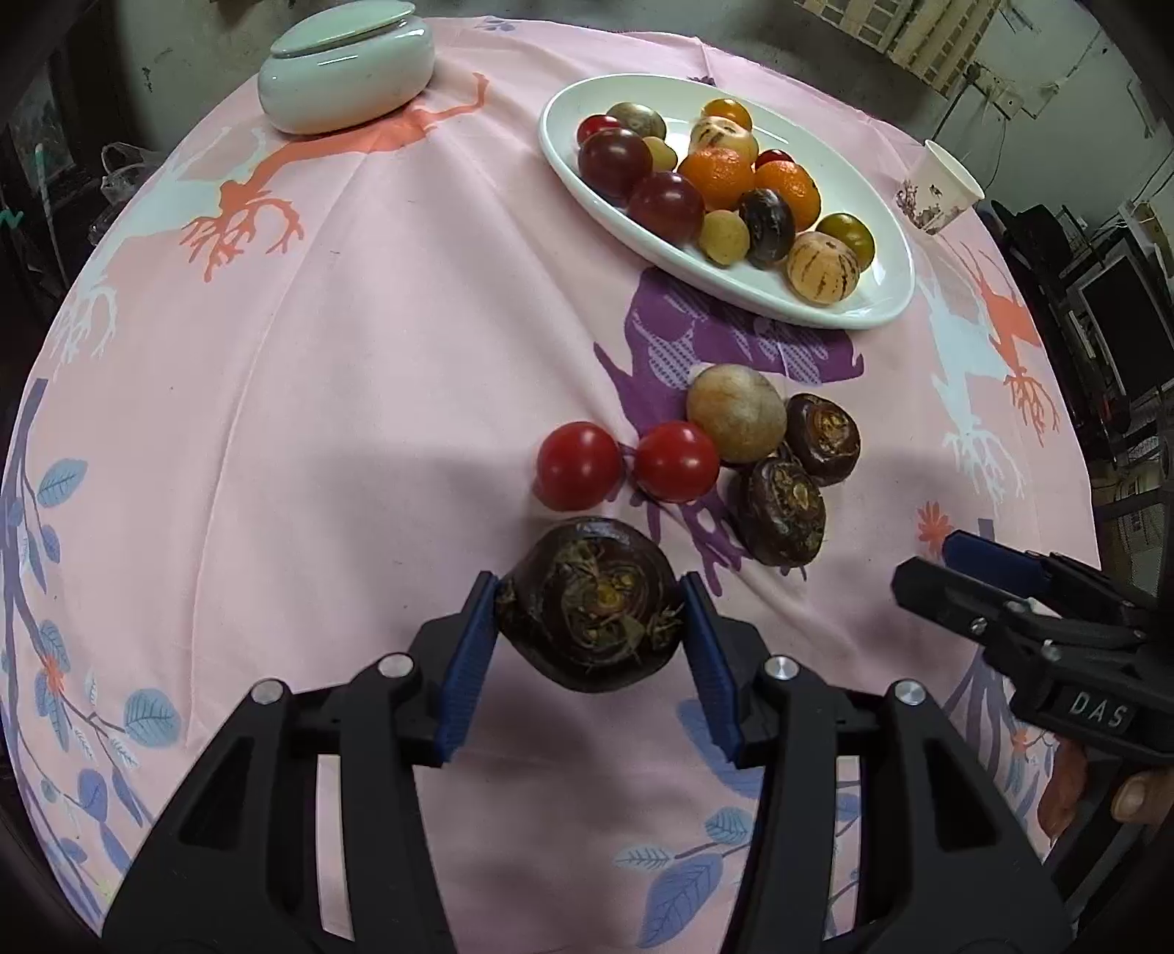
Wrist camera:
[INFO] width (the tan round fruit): 42 mm
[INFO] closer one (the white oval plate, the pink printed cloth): the pink printed cloth
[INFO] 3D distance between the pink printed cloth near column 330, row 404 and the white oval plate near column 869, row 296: 295 mm
